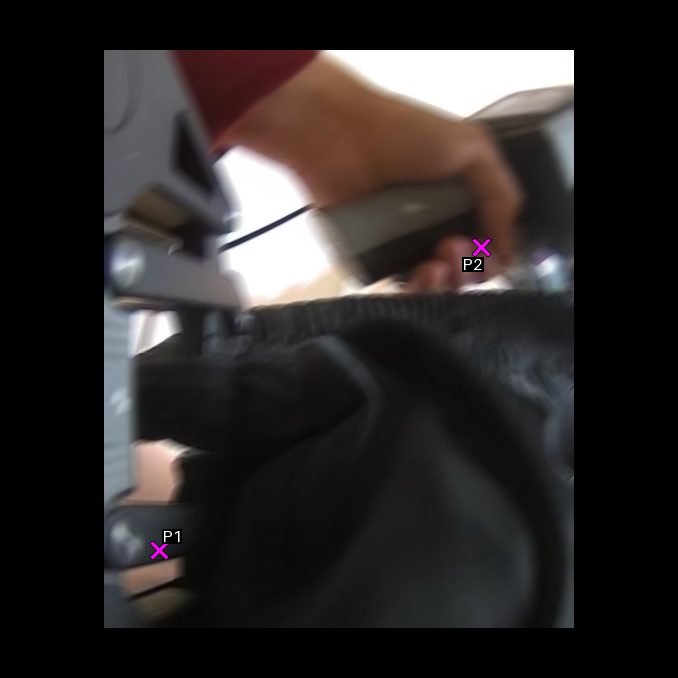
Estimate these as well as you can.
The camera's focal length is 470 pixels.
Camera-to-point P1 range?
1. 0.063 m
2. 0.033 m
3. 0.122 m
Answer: 1
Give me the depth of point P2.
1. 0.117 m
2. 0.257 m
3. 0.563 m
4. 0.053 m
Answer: 2
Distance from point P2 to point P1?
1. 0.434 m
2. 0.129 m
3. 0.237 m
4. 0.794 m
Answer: 3
